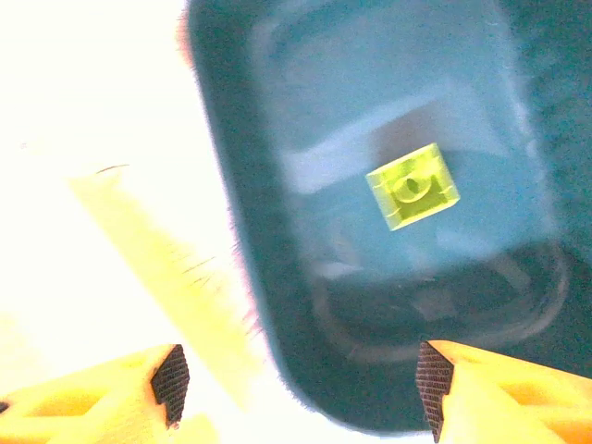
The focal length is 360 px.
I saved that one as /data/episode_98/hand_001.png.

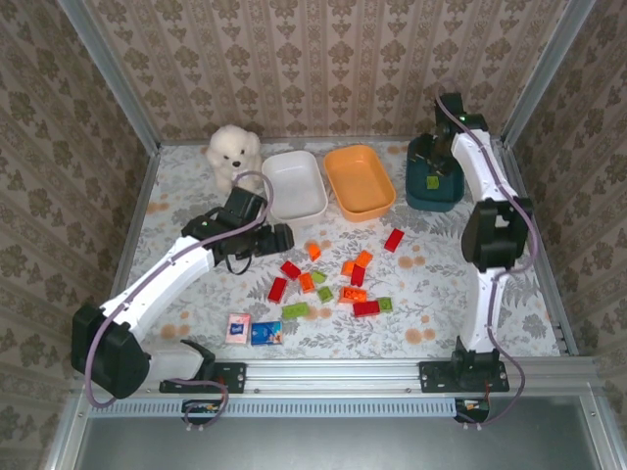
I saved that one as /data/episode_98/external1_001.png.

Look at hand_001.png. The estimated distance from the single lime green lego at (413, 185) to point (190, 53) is 5.3 inches.
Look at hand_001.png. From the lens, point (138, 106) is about 9.5 inches away.
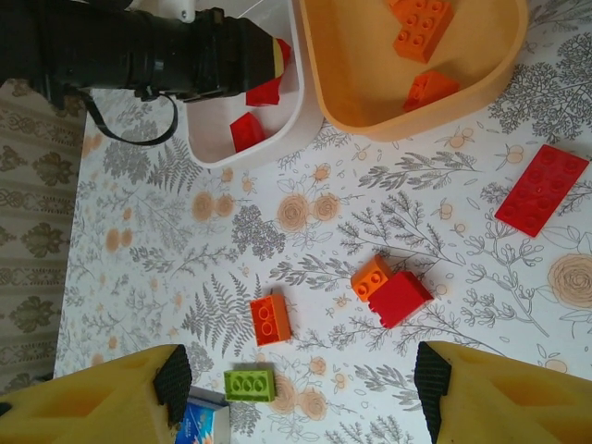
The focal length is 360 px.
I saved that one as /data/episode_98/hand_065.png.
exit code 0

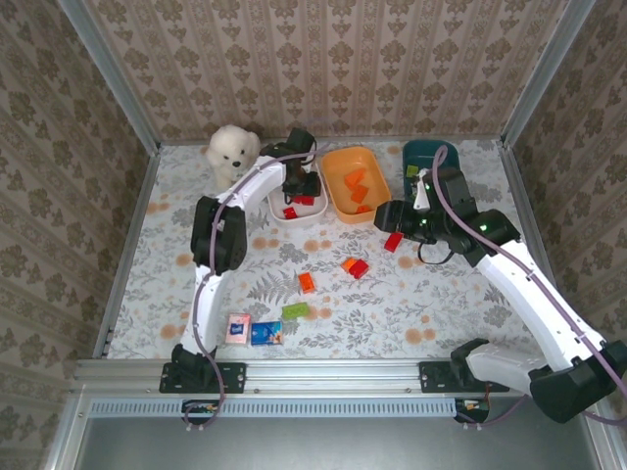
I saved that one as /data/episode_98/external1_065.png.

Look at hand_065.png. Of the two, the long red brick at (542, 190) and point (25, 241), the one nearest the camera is the long red brick at (542, 190).
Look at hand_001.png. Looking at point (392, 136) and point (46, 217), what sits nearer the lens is point (392, 136).
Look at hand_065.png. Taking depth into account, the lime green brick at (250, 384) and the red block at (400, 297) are 8.0 inches apart.
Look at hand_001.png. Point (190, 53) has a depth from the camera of 6.8 inches.
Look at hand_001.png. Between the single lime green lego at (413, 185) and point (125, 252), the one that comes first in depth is the single lime green lego at (413, 185).
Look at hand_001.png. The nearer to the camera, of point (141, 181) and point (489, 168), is point (489, 168).
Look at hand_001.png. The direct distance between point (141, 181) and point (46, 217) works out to 3.5 inches.
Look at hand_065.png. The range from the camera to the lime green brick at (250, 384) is 15.5 inches.
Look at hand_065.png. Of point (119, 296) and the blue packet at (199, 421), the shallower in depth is the blue packet at (199, 421).
